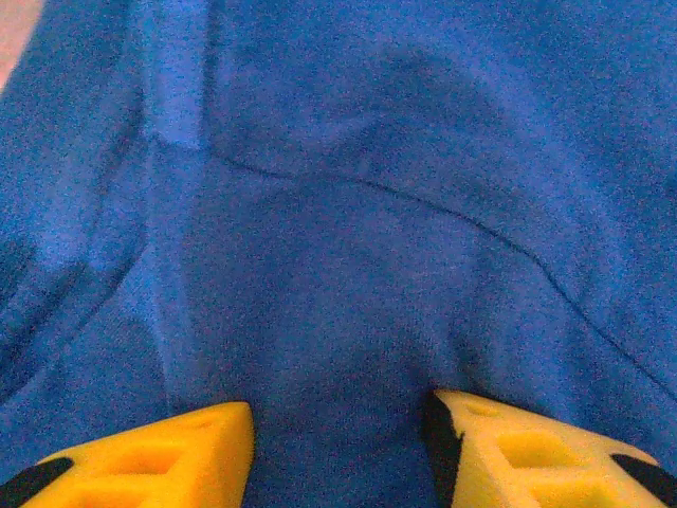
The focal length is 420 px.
Can you tell how far the spot at (636, 41) is from the camera? 8.8 cm
Estimate the true distance between the spot at (636, 41) and the spot at (153, 225). 11.2 cm
camera to the spot at (445, 221) distance pls 9.2 cm
